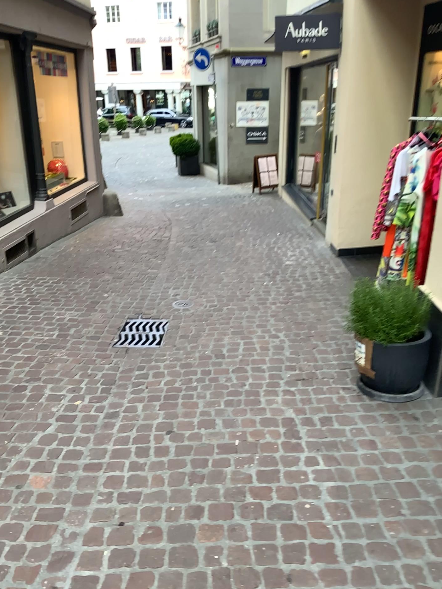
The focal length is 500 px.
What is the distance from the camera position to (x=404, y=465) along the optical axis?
2390 mm

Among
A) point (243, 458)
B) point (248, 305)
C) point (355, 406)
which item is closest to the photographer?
point (243, 458)

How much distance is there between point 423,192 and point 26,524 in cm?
292

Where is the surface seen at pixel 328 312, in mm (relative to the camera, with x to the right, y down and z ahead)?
(947, 158, 4408)

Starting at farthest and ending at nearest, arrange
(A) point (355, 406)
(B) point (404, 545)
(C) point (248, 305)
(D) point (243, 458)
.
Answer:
(C) point (248, 305)
(A) point (355, 406)
(D) point (243, 458)
(B) point (404, 545)

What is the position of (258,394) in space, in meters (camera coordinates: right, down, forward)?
(0.23, 0.62, 3.11)

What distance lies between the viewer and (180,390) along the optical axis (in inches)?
126

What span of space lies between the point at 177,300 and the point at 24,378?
1.85 meters

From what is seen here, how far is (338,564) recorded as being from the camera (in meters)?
1.87

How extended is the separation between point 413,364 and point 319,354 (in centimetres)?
85

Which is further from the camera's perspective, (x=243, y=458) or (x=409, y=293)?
(x=409, y=293)

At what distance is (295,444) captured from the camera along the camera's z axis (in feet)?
8.48

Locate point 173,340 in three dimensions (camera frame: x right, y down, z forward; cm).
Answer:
(-38, 37, 399)

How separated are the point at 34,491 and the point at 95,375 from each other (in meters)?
1.16

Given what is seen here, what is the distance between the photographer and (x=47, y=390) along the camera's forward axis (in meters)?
3.17

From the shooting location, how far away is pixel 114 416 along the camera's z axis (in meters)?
2.90

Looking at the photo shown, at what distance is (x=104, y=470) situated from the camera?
7.96 ft

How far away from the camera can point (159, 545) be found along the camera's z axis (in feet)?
6.45

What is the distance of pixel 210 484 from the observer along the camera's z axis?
7.59 feet

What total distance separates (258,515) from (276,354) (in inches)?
64.8

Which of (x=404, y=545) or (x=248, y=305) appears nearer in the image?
(x=404, y=545)

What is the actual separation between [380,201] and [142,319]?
2.20 m

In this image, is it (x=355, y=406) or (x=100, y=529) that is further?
(x=355, y=406)
